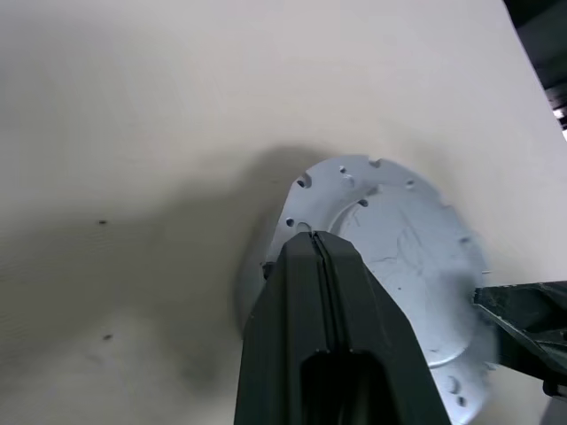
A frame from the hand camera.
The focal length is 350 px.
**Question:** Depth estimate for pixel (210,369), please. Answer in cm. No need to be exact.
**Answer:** 11 cm.

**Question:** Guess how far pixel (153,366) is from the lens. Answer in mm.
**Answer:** 99 mm.

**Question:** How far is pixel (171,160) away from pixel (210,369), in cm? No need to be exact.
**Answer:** 7 cm.

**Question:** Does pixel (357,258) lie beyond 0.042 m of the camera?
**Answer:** Yes.

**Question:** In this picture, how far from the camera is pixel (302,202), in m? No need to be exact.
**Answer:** 0.12 m.

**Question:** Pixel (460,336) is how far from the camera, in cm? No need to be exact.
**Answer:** 12 cm.

